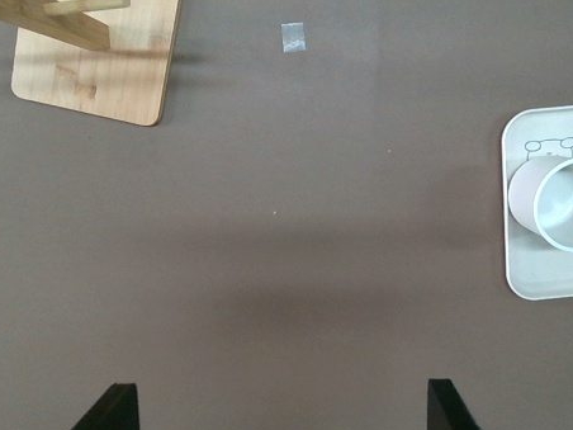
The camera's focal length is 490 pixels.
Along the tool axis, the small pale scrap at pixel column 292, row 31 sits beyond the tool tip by 15.2 in.
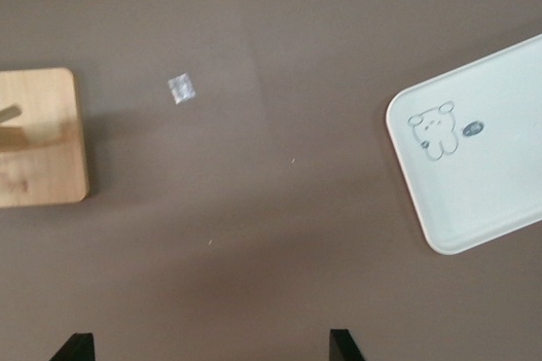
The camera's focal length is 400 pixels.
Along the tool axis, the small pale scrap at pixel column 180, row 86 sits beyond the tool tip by 13.1 in.
